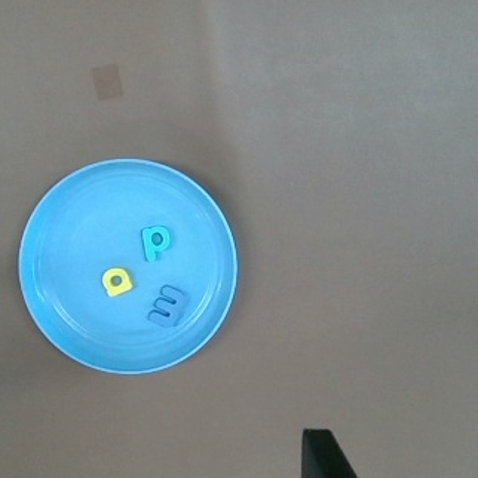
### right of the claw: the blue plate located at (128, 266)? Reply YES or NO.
NO

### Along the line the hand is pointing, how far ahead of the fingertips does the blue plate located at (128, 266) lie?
The blue plate located at (128, 266): 15 inches.

